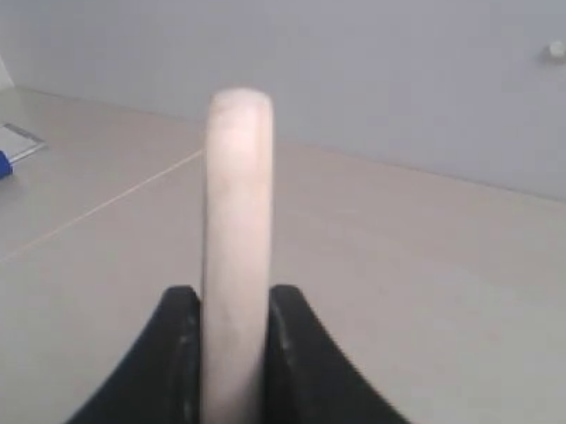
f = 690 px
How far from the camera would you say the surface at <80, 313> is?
0.658 m

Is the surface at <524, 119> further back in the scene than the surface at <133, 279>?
Nope

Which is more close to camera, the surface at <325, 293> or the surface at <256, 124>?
The surface at <256, 124>

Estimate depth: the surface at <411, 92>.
0.658 m

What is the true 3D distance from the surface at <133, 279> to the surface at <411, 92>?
0.325 m

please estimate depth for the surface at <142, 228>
0.789 m

